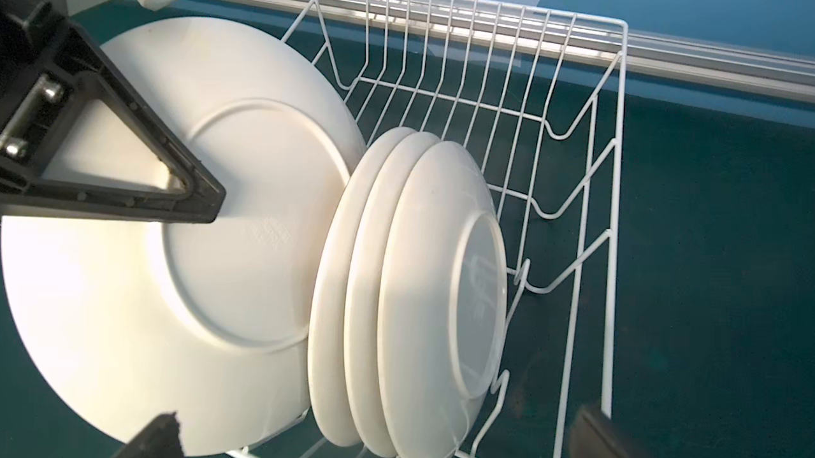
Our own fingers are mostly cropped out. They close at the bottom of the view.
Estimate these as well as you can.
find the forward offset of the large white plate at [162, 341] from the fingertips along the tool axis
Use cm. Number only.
6.7
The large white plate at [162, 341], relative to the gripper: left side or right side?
left
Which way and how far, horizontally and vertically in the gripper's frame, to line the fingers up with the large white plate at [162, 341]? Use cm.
8.1 to the left, 4.2 down
